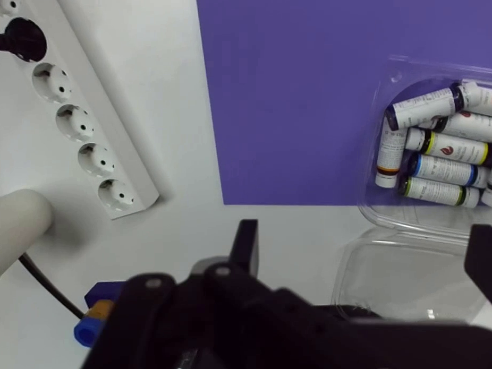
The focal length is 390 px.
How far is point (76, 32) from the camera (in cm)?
39.9
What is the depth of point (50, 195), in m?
0.486
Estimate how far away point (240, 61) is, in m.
0.384
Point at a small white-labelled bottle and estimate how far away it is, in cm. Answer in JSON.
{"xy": [440, 192], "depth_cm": 39.3}
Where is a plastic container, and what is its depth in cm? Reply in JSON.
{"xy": [402, 279], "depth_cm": 47.0}
